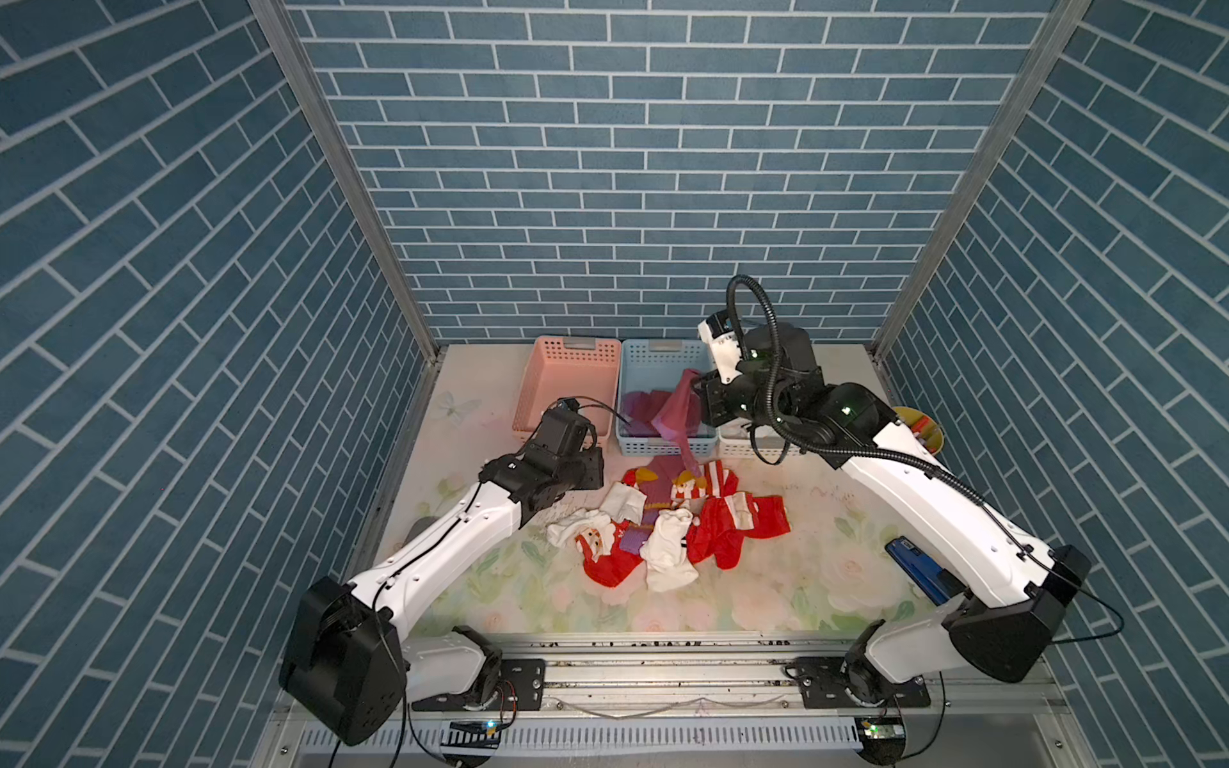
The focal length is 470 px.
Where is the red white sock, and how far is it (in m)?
(722, 526), 0.894 m
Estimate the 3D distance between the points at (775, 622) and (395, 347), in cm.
100.2
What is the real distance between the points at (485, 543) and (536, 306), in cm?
75.3
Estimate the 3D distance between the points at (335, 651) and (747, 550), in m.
0.687
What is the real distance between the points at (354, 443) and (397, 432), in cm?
17.5
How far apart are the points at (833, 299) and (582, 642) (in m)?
0.938
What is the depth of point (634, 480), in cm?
98.3
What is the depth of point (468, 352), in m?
1.251
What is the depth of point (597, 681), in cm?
76.9
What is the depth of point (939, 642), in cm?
51.3
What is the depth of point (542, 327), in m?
1.222
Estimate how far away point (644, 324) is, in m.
1.216
